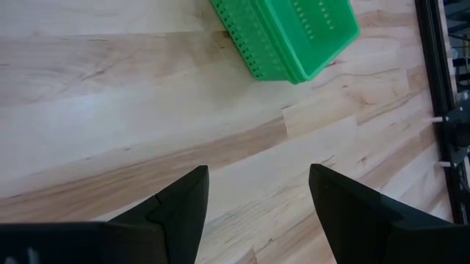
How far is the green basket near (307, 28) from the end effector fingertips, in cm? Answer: 23.3 cm away.
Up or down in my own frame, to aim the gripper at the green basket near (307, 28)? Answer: Go up.
